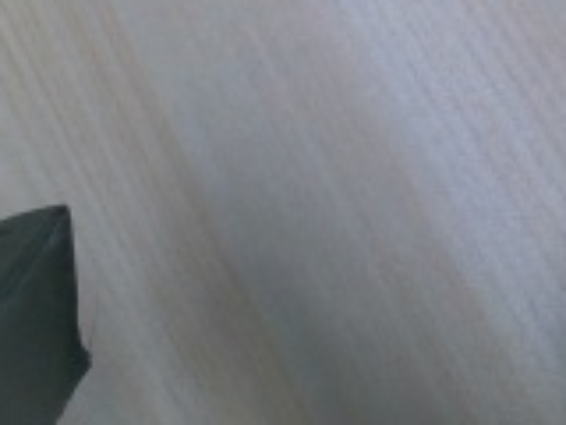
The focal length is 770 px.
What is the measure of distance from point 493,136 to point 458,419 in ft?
0.134

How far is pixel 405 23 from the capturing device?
11.9 cm

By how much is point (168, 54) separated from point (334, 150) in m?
0.032

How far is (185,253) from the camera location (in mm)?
118

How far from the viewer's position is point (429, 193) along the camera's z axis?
0.371 ft

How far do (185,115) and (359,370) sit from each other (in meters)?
0.048

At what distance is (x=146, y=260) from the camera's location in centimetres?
11.9

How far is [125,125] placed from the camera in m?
0.125

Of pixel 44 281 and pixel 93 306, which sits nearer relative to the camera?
pixel 44 281

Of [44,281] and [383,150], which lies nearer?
[44,281]

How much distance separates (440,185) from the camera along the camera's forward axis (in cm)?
11.3

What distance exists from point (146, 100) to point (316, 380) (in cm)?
5.2

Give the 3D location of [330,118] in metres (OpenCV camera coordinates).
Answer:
(0.007, -0.014, 0.118)

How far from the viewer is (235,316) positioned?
0.378ft

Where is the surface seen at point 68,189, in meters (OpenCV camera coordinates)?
(-0.035, -0.004, 0.124)

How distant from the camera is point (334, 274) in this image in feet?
0.373

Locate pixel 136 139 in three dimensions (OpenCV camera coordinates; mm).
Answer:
(-24, -12, 124)

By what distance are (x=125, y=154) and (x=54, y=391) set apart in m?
0.045

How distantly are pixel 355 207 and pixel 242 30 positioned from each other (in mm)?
35

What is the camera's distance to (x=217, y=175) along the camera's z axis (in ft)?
0.393
